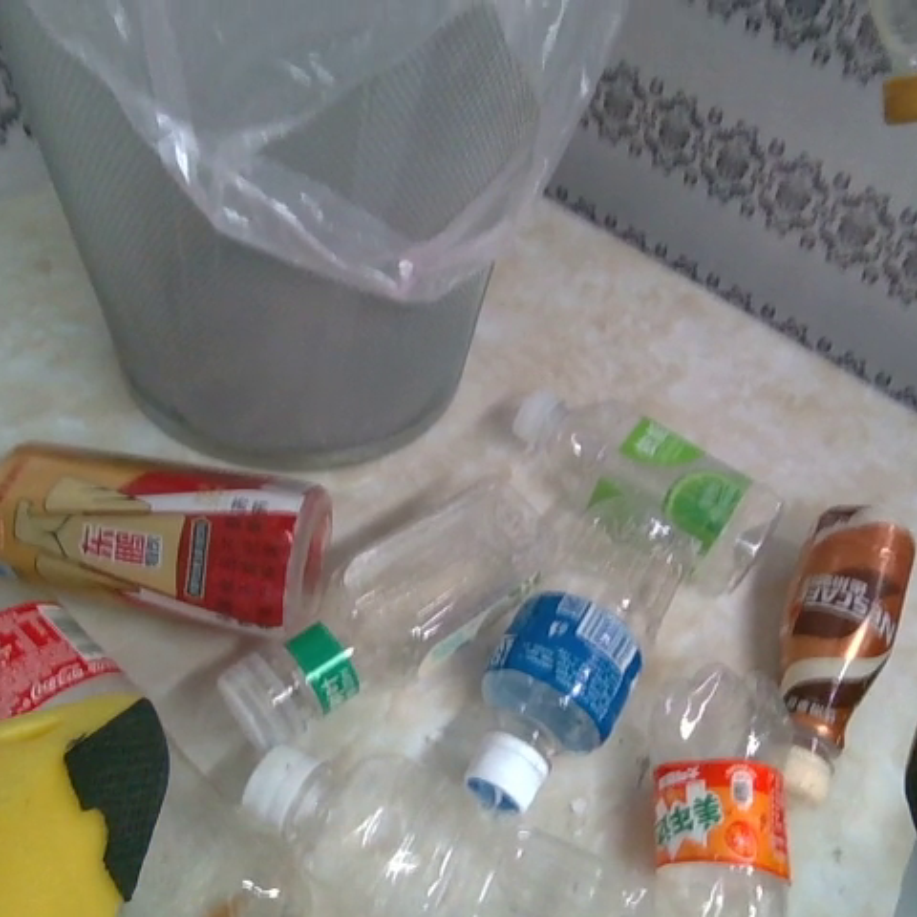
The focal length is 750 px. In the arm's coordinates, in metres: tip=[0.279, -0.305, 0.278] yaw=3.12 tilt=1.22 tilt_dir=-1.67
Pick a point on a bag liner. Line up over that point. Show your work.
Bag liner: at (486, 134)
Spot straight below the gripper: below the picture
Error right in the picture: about -0.012 m
Error up in the picture: about 0.242 m
Picture right, in the arm's axes = (cos(yaw), sin(yaw)) = (cos(3.12), sin(3.12)) = (-1.000, 0.022)
Picture up, in the arm's axes = (-sin(yaw), cos(yaw)) = (-0.022, -1.000)
Move = error right * picture right + error up * picture up = -0.012 * (-1.000, 0.022) + 0.242 * (-0.022, -1.000) = (0.007, -0.242) m
Target = tip + move = (0.279, -0.305) + (0.007, -0.242) = (0.286, -0.547) m
Distance to move = sqrt(0.007^2 + (-0.242)^2) = 0.242 m
Lined up already (within 0.02 m)? 0.242 >= 0.02, so no
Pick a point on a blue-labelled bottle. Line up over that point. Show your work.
Blue-labelled bottle: at (562, 669)
Spot straight below the gripper: below the picture
Error right in the picture: about 0.056 m
Error up in the picture: about 0.117 m
Picture right, in the arm's axes = (cos(yaw), sin(yaw)) = (cos(3.12), sin(3.12)) = (-1.000, 0.022)
Picture up, in the arm's axes = (-sin(yaw), cos(yaw)) = (-0.022, -1.000)
Move = error right * picture right + error up * picture up = 0.056 * (-1.000, 0.022) + 0.117 * (-0.022, -1.000) = (-0.059, -0.116) m
Target = tip + move = (0.279, -0.305) + (-0.059, -0.116) = (0.220, -0.421) m
Distance to move = sqrt((-0.059)^2 + (-0.116)^2) = 0.130 m
Lined up already (within 0.02 m)? 0.130 >= 0.02, so no
